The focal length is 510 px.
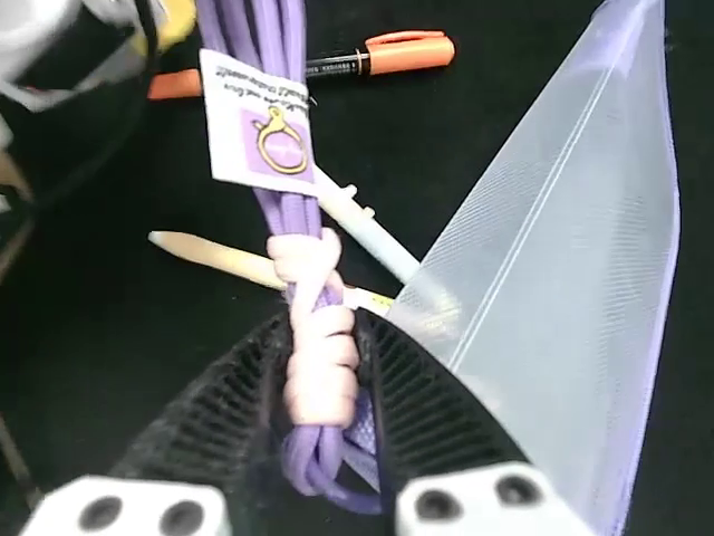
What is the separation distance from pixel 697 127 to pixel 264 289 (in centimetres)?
23.9

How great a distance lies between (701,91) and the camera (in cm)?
26.7

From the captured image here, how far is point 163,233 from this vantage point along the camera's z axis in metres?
0.22

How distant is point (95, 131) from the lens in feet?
0.71

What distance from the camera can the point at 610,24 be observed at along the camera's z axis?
255mm

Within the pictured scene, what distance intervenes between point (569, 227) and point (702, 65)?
0.389 feet

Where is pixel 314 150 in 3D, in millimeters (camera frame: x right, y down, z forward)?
(-17, -51, 235)

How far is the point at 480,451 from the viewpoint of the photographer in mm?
89

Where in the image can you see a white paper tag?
(259, 132)

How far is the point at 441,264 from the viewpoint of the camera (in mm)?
241

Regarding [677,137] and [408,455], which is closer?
[408,455]

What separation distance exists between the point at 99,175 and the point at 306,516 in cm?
17.9

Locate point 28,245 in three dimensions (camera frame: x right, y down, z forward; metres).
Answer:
(-0.138, -0.006, 0.217)

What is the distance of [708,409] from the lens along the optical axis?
0.27 meters

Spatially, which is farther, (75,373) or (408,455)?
(75,373)

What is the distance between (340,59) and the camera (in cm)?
22.9

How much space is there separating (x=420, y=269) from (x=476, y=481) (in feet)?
0.54
